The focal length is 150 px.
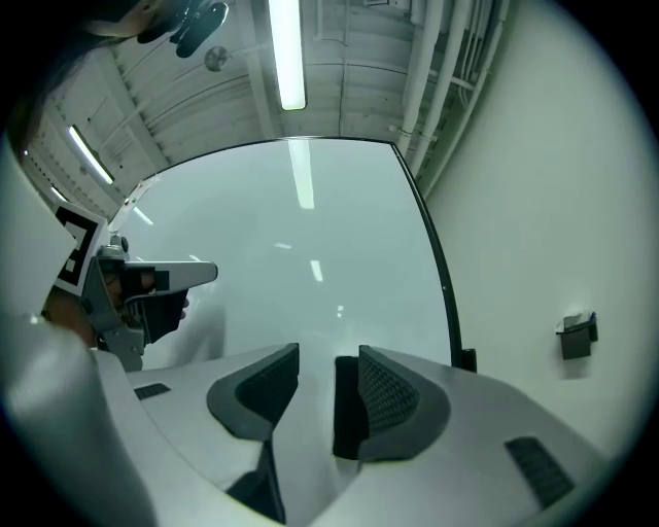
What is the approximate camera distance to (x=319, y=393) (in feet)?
0.503

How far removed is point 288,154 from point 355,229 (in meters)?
0.318

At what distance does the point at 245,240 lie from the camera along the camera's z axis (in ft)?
0.810

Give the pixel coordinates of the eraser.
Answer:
(346, 406)

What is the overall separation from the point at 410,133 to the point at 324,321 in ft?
4.733

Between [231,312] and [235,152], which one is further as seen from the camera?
[235,152]

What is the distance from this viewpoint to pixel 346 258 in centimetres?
23.3

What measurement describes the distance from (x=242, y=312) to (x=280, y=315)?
0.180 ft

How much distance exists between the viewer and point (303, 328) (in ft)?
0.597

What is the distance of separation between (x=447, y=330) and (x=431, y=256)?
0.119 metres

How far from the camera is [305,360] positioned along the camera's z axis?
0.169 metres

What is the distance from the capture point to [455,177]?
3.429 feet

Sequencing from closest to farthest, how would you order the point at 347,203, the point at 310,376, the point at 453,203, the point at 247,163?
the point at 310,376, the point at 347,203, the point at 247,163, the point at 453,203

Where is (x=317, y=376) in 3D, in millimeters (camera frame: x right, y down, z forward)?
(-16, 129, 162)

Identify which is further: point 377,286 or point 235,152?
point 235,152

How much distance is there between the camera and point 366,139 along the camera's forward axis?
0.419 meters

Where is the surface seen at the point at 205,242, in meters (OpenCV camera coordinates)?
(-0.237, -0.047, 0.247)

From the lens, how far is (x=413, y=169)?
1191 millimetres
